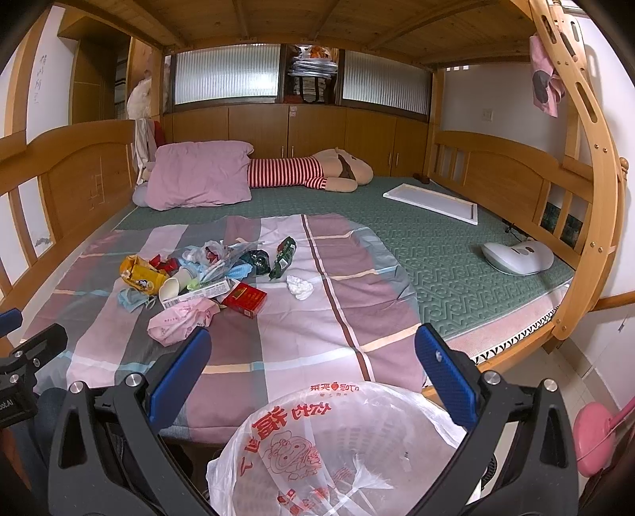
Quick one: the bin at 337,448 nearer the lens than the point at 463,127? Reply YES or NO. YES
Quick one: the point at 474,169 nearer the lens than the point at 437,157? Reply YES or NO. YES
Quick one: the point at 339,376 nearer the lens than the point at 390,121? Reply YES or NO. YES
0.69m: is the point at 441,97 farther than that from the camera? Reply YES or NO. YES
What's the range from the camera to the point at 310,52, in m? About 1.33m
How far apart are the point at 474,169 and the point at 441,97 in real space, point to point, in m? About 0.69m
